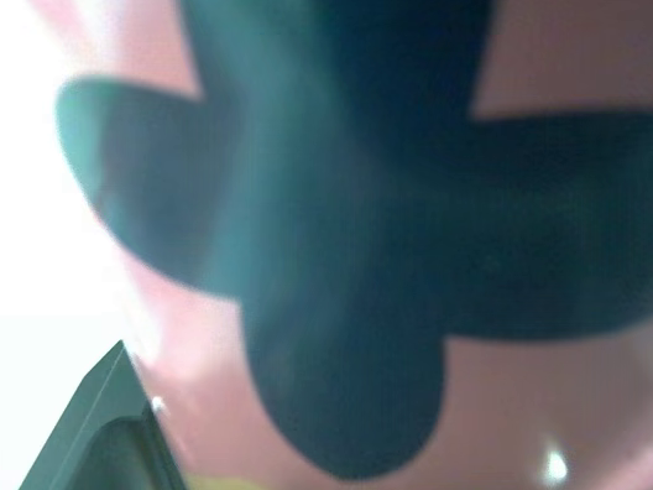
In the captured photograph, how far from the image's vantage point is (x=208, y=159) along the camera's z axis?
0.10m

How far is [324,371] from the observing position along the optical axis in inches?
3.71

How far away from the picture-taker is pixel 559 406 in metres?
0.09

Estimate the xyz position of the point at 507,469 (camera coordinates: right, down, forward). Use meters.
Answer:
(0.035, 0.043, 0.092)

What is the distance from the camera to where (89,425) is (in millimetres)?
76

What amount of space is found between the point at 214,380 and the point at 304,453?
22mm

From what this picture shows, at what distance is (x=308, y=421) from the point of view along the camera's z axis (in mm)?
93

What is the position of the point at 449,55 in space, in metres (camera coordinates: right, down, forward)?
(0.025, -0.039, 0.100)

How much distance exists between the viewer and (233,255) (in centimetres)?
9.8

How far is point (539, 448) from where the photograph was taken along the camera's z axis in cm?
9.3

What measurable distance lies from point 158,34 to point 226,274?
0.05 meters

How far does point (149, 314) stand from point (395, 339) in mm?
48

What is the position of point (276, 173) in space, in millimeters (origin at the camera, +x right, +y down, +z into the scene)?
(-10, -15, 102)

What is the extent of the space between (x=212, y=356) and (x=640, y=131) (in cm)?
10.0

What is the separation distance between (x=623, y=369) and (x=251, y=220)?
8.2 cm

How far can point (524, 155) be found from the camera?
0.332ft

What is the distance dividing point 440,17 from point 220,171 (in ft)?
0.18

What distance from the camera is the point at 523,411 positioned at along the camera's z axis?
0.305ft

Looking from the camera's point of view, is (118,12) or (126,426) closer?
(126,426)
